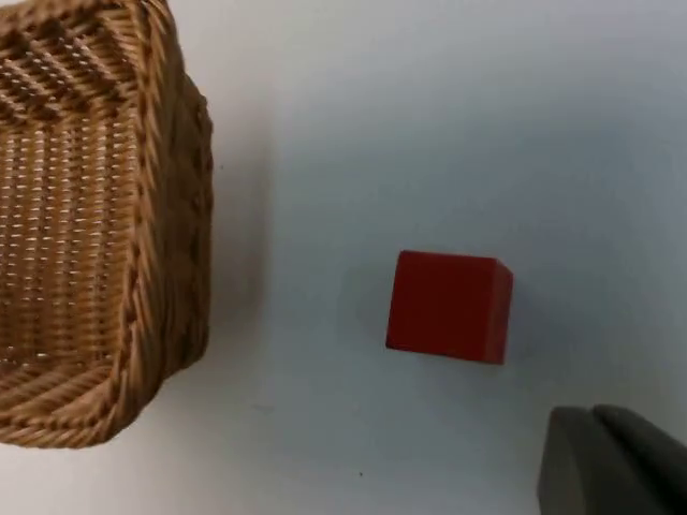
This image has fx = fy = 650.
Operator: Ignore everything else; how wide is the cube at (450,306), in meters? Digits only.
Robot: 0.063
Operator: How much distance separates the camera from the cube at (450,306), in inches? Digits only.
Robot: 12.7
